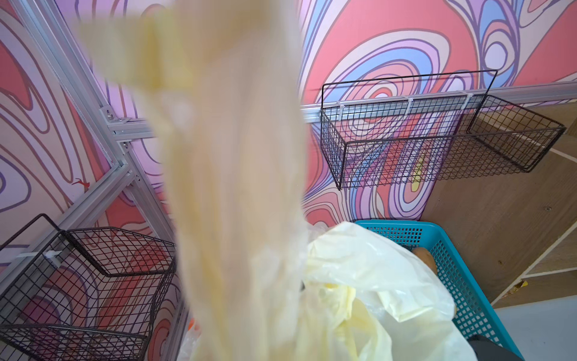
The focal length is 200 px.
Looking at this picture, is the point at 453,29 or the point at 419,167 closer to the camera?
the point at 453,29

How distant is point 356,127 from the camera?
50.2cm

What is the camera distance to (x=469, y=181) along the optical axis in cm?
50.4

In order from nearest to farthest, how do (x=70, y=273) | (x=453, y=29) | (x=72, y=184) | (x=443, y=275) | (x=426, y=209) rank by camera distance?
(x=70, y=273), (x=72, y=184), (x=453, y=29), (x=443, y=275), (x=426, y=209)

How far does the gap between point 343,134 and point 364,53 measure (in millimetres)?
168

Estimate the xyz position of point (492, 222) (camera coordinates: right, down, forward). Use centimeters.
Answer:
(45.9, 9.6, 45.8)

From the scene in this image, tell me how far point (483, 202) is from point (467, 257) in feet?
0.493

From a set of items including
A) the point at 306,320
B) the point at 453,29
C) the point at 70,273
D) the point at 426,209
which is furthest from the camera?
the point at 426,209

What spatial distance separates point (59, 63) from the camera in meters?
0.336

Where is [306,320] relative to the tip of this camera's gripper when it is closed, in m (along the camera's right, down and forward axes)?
(0.010, 0.028, 0.025)

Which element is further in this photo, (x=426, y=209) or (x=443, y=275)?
(x=426, y=209)

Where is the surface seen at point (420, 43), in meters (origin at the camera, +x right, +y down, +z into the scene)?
(0.271, -0.261, 0.419)

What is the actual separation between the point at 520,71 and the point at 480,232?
0.362m

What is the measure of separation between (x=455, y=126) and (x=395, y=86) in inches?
8.34

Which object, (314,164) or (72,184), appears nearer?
(72,184)

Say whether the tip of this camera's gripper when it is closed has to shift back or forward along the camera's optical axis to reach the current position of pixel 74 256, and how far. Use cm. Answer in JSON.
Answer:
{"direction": "forward", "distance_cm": 22.6}

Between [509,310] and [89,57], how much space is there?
1.053 metres

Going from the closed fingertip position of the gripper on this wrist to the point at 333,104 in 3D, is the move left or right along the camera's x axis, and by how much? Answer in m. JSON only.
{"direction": "right", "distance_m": 0.094}

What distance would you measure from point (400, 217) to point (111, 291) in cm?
79.2

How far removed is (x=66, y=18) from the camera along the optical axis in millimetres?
332

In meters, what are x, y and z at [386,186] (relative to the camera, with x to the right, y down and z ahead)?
(0.293, 0.026, 0.614)

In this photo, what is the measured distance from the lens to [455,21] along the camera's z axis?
406 mm

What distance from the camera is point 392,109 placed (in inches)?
17.23

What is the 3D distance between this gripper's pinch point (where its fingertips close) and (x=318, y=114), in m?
0.418

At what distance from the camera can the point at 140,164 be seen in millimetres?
480

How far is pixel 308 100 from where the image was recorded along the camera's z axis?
1.480 feet

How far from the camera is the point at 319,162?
1.799ft
